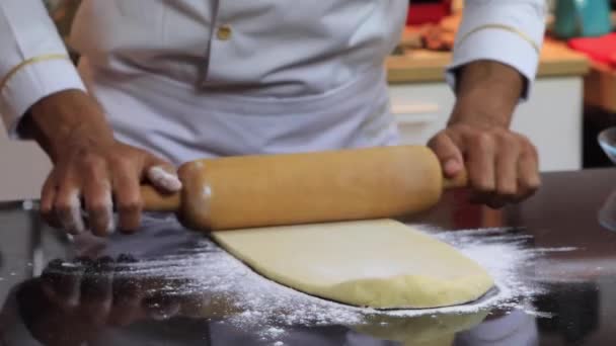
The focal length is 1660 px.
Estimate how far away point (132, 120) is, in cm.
178.9
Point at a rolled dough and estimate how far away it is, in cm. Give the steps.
Pixel: (361, 264)
Edge pixels: (213, 236), (492, 282)
Apparent size = sqrt((492 - 213)^2 + (282 - 236)^2) = 283 px
Real size ≈ 25.4 cm
Depth = focal length * real size / apparent size = 1660 * 25.4 / 283 = 149.0 cm
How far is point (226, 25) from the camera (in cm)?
172.8
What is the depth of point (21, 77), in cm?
168.4
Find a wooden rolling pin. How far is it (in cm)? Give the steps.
Pixel: (303, 188)
Edge pixels: (145, 200), (464, 179)
Apparent size = sqrt((464 - 145)^2 + (200 - 179)^2) = 320 px
Real size ≈ 30.7 cm
Depth = focal length * real size / apparent size = 1660 * 30.7 / 320 = 159.3 cm
